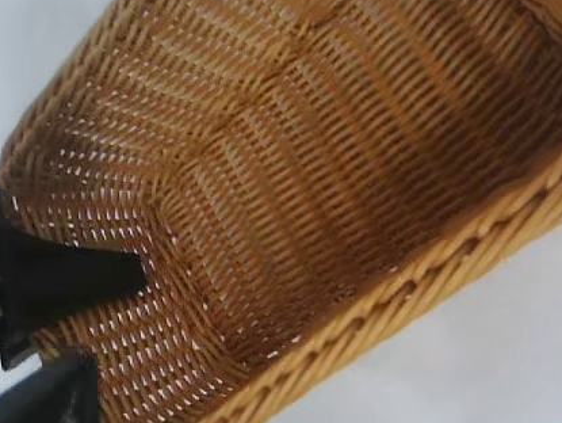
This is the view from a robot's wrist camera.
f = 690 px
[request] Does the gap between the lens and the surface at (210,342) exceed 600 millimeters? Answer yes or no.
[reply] no
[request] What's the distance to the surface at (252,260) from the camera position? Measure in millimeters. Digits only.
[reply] 367
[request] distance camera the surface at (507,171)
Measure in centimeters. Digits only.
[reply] 27.8
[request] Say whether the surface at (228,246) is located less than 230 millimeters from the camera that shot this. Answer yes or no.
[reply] no
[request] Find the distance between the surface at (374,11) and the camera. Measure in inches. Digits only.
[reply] 12.9
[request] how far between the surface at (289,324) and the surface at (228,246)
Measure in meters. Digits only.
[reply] 0.056
